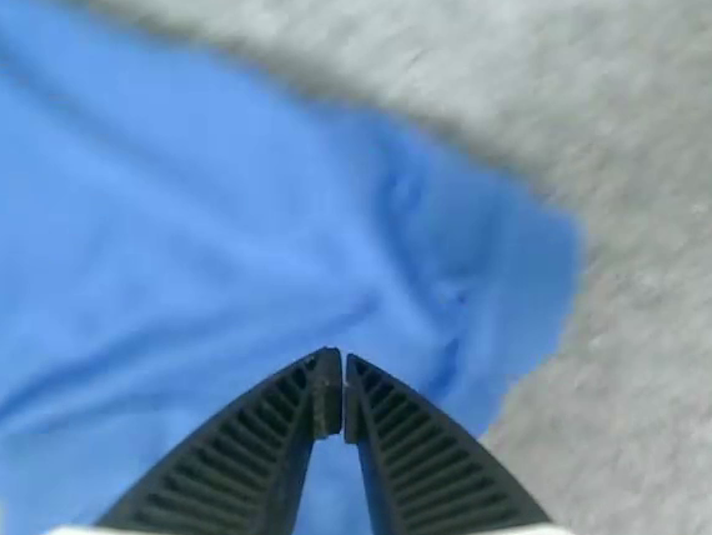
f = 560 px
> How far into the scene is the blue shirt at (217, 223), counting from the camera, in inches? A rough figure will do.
The blue shirt at (217, 223) sits about 7 in away.
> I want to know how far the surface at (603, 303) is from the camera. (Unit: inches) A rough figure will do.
Somewhere near 7 in.
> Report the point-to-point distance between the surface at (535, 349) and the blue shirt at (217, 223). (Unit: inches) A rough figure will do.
Close to 4 in.
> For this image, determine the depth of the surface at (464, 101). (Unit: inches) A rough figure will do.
About 6 in.
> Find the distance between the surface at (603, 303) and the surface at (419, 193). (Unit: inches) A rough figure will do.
Roughly 3 in in a straight line.
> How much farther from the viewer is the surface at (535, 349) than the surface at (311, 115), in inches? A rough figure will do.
It's 1 in deeper.
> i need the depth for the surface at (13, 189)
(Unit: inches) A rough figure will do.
Approximately 7 in.
